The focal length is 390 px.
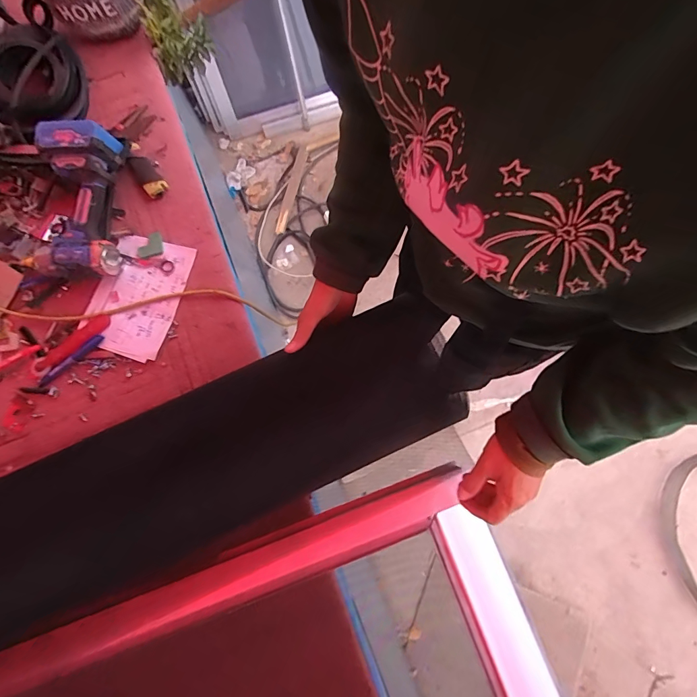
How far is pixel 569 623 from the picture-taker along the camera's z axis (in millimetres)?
1167

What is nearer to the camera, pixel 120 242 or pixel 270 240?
pixel 120 242

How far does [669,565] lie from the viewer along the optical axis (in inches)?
46.60

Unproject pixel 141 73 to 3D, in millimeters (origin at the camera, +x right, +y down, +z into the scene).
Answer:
(-419, -555, 786)

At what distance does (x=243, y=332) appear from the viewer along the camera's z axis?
0.665 meters

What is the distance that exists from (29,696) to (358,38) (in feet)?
2.980

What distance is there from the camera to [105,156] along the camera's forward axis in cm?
66.1

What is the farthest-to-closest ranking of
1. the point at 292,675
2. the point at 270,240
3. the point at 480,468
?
the point at 270,240, the point at 292,675, the point at 480,468

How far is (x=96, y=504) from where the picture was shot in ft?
1.548

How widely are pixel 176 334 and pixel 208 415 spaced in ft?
0.654

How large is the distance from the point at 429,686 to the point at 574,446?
1.184m

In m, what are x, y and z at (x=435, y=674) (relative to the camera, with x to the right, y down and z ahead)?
(0.254, 0.955, 1.140)

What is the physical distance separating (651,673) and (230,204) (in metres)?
2.053

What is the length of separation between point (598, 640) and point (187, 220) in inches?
62.12

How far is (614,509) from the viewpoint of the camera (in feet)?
4.130

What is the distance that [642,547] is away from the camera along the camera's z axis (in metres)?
1.213

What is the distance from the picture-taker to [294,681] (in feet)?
1.876

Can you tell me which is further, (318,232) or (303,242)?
(303,242)

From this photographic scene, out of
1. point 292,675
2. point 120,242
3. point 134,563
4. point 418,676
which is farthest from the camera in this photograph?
point 418,676

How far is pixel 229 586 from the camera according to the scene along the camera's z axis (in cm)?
54.7

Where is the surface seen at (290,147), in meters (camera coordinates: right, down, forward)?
(-0.234, -0.805, 1.562)

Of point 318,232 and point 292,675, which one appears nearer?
point 318,232

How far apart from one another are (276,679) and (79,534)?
0.359 meters
